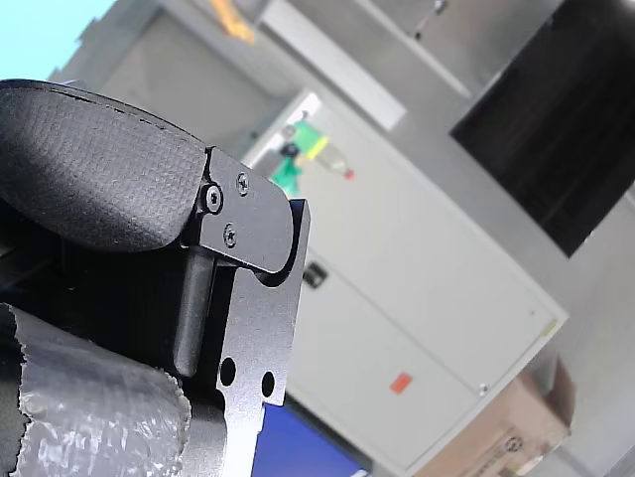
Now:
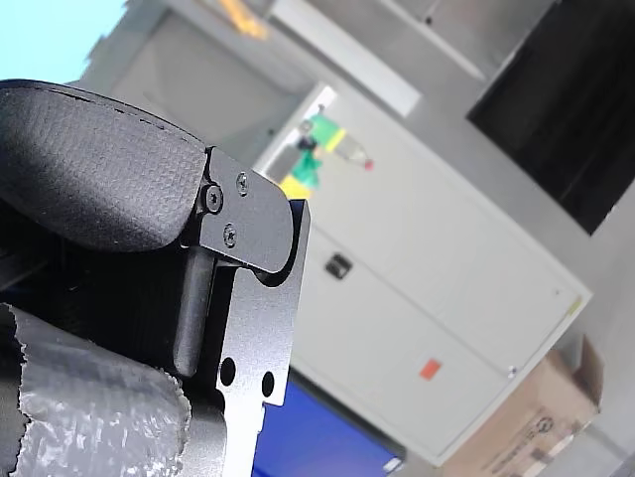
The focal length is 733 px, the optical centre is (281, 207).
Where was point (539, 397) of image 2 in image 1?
[509, 417]
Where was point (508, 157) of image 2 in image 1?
[490, 176]
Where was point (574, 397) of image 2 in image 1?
[545, 418]
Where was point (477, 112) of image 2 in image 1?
[461, 129]
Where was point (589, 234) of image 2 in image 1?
[568, 256]
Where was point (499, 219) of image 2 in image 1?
[477, 236]
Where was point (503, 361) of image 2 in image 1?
[474, 378]
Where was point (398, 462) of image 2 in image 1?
[364, 474]
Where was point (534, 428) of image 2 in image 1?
[503, 447]
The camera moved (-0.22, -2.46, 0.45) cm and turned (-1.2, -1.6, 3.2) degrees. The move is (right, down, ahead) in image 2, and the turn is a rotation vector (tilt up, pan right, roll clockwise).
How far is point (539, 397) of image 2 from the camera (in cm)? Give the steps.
Same point in image 1: (509, 417)
Lens distortion: too large to triangulate
Depth by eye ~ 184.7 cm
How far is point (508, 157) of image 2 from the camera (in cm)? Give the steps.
Same point in image 1: (490, 176)
Lens distortion: too large to triangulate
Depth by eye ~ 197.9 cm
